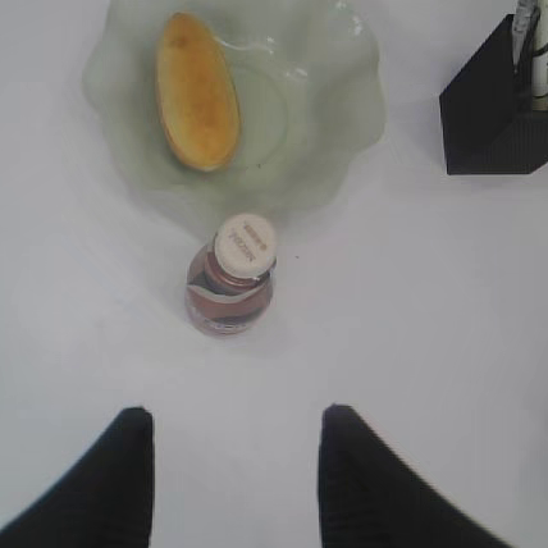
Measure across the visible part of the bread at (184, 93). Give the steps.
True size ≈ 5.5 cm
Edges: (157, 100), (232, 83)
Apparent size = √((232 - 157)² + (100 - 83)²) = 77 px
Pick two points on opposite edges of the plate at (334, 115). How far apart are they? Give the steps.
True size ≈ 20.6 cm
Edges: (99, 119), (384, 119)
Apparent size = 384 - 99 = 285 px
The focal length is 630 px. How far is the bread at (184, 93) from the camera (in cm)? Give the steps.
Distance from the camera = focal length × true size / apparent size = 630 × 5.5 / 77 = 45.0 cm
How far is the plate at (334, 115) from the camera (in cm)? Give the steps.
Distance from the camera = focal length × true size / apparent size = 630 × 20.6 / 285 = 45.5 cm
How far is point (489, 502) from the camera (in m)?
0.462
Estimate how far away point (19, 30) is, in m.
0.508
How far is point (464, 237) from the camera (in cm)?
50.4
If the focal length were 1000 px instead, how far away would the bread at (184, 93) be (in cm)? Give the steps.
Distance from the camera = focal length × true size / apparent size = 1000 × 5.5 / 77 = 71.4 cm
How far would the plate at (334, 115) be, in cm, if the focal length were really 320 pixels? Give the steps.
Distance from the camera = focal length × true size / apparent size = 320 × 20.6 / 285 = 23.1 cm
